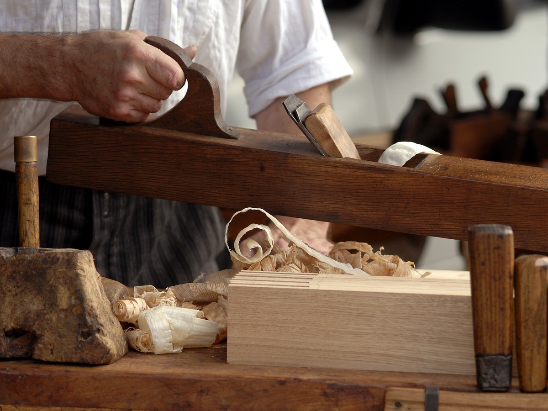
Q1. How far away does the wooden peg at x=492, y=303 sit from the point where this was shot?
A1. 85.7 centimetres.

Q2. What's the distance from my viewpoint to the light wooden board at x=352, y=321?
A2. 90.9 centimetres.

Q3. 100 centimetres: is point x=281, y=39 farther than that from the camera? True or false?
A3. True.

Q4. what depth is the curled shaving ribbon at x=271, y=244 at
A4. 105.7 centimetres.

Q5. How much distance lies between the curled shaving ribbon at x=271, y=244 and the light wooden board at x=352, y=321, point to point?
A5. 18.3 centimetres.

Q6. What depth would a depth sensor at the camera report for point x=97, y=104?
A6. 106.1 centimetres.

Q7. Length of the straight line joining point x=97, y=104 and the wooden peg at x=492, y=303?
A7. 50.0 centimetres.

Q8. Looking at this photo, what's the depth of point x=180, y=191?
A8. 107.5 centimetres.

